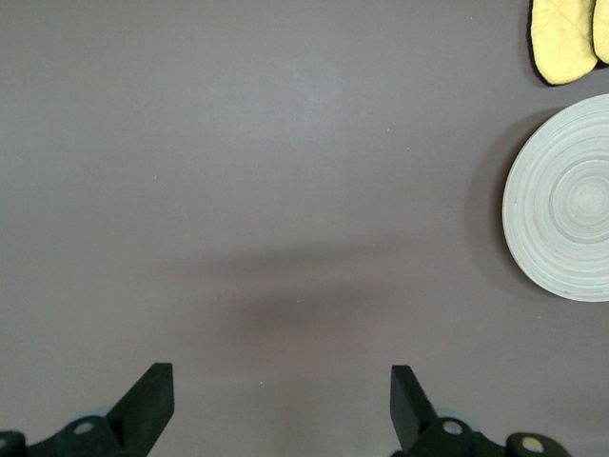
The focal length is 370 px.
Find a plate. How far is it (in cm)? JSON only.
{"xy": [557, 186], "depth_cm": 53.0}
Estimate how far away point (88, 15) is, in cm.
49.4
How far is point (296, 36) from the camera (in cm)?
50.5
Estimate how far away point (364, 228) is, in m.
0.555
